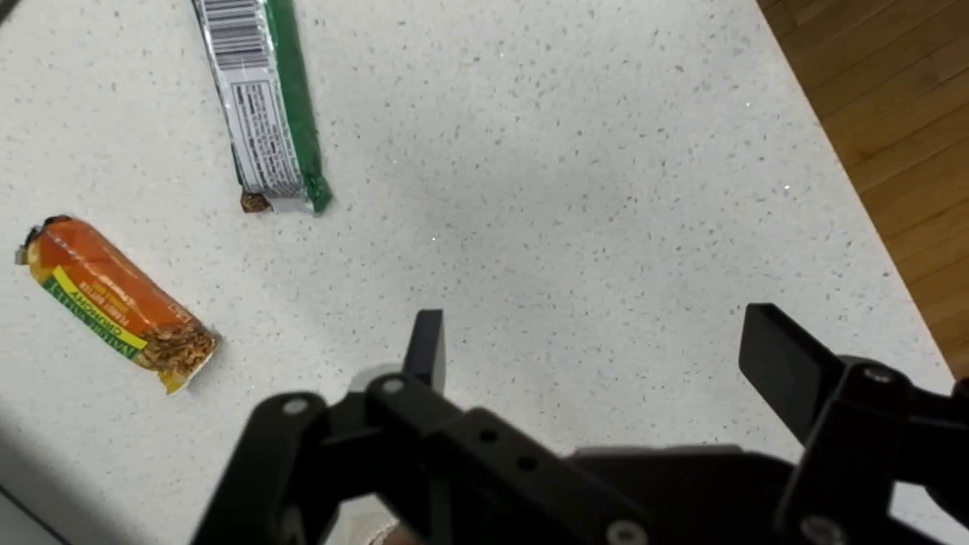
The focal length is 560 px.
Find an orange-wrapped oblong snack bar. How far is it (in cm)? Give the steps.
Location: (118, 300)
Edges: (33, 227), (198, 371)
Apparent span = sqrt((198 - 33)^2 + (371 - 227)^2) = 219 px
Actual span ≈ 12.9 cm
Distance = focal length * actual span / apparent span = 560 * 12.9 / 219 = 33.0 cm
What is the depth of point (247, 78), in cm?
27.1
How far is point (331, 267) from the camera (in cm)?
33.5
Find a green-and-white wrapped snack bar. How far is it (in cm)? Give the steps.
Location: (266, 107)
Edges: (223, 113), (310, 96)
Apparent span = sqrt((310 - 223)^2 + (113 - 96)^2) = 89 px
Actual span ≈ 4.4 cm
Distance = focal length * actual span / apparent span = 560 * 4.4 / 89 = 27.7 cm
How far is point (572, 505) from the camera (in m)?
0.075
